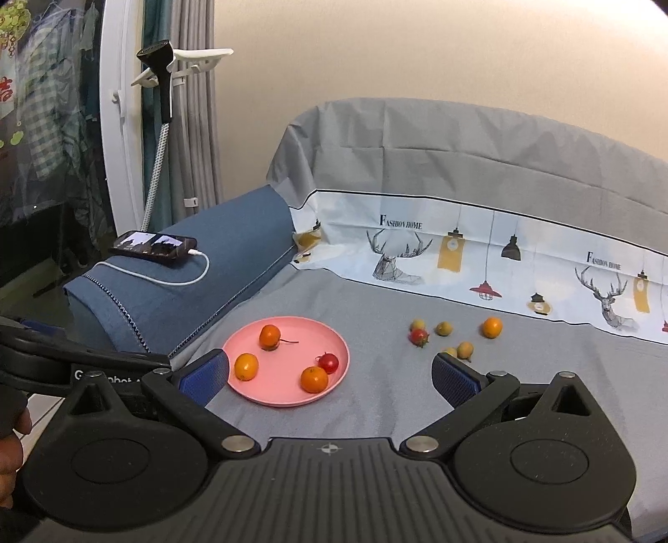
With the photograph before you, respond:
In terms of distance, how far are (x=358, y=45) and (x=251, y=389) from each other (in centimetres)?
98.1

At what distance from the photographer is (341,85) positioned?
0.86 m

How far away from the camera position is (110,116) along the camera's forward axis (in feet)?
2.73

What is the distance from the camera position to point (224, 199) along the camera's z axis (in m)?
1.22

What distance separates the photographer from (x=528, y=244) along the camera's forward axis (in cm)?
70.2

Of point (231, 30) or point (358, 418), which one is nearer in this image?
point (358, 418)

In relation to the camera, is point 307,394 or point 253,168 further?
point 253,168

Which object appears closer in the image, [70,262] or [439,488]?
[439,488]

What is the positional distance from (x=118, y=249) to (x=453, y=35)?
1.01 m

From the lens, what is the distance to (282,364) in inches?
18.47

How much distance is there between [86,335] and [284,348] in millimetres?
330

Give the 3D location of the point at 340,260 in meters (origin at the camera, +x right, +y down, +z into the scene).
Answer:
(0.023, -0.048, 0.786)

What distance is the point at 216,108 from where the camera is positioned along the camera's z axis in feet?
3.44

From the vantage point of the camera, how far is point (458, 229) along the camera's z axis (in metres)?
0.74

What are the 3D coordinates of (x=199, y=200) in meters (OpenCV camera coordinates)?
(-0.496, -0.299, 1.080)

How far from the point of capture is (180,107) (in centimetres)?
75.7

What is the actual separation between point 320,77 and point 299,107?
5.01 inches

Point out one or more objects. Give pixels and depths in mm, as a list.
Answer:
- pink plate (288, 392): 420 mm
- blue armrest (175, 293): 428 mm
- phone (153, 246): 451 mm
- cherry tomato (328, 362): 450 mm
- red tomato (419, 336): 519 mm
